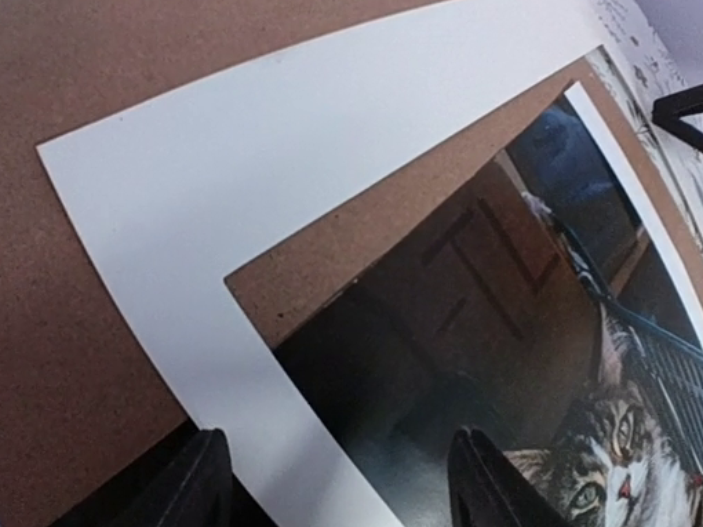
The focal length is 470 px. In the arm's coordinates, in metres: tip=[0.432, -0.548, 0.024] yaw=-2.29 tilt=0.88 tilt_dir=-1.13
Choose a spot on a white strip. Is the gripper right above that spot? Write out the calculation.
White strip: at (182, 186)
Spot straight below the gripper: (314, 444)
Gap right in the picture ≈ -0.036 m
Gap up in the picture ≈ 0.061 m
Picture right, in the arm's axes = (cos(yaw), sin(yaw)) = (cos(-2.29), sin(-2.29)) = (-0.659, -0.752)
Picture up, in the arm's axes = (-sin(yaw), cos(yaw)) = (0.752, -0.659)
Move = gap right · picture right + gap up · picture up = -0.036 · (-0.659, -0.752) + 0.061 · (0.752, -0.659) = (0.070, -0.013) m
Goal = tip + move = (0.432, -0.548) + (0.070, -0.013) = (0.502, -0.561) m
Length of the move = √(0.070² + (-0.013)²) = 0.071 m
Lined up (within 0.02 m)? 0.071 ≥ 0.02, so no
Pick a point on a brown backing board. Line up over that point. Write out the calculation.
Brown backing board: at (22, 356)
Spot straight below the gripper: (314, 444)
Gap right in the picture ≈ -0.070 m
Gap up in the picture ≈ 0.016 m
Picture right, in the arm's axes = (cos(yaw), sin(yaw)) = (cos(-2.29), sin(-2.29)) = (-0.659, -0.752)
Picture up, in the arm's axes = (-sin(yaw), cos(yaw)) = (0.752, -0.659)
Move = gap right · picture right + gap up · picture up = -0.070 · (-0.659, -0.752) + 0.016 · (0.752, -0.659) = (0.058, 0.042) m
Goal = tip + move = (0.432, -0.548) + (0.058, 0.042) = (0.490, -0.506) m
Length of the move = √(0.058² + 0.042²) = 0.072 m
Lined up before moving (within 0.02 m)? 0.072 ≥ 0.02, so no
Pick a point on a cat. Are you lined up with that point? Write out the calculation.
Cat: at (611, 473)
Spot straight below the gripper: (314, 444)
Gap right in the picture ≈ 0.127 m
Gap up in the picture ≈ -0.031 m
Picture right, in the arm's axes = (cos(yaw), sin(yaw)) = (cos(-2.29), sin(-2.29)) = (-0.659, -0.752)
Picture up, in the arm's axes = (-sin(yaw), cos(yaw)) = (0.752, -0.659)
Move = gap right · picture right + gap up · picture up = 0.127 · (-0.659, -0.752) + (-0.031) · (0.752, -0.659) = (-0.107, -0.075) m
Goal = tip + move = (0.432, -0.548) + (-0.107, -0.075) = (0.325, -0.623) m
Length of the move = √((-0.107)² + (-0.075)²) = 0.131 m
Lined up (within 0.02 m)? 0.131 ≥ 0.02, so no
